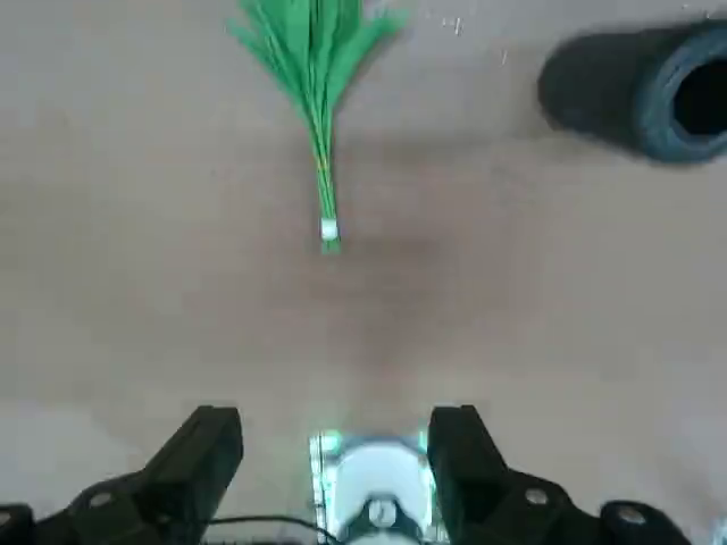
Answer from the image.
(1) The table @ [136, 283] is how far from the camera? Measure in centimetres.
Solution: approx. 56.6 cm
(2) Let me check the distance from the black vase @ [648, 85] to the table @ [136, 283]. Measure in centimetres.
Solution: approx. 57.3 cm
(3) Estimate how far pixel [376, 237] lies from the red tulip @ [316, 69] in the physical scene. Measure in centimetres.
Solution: approx. 19.7 cm
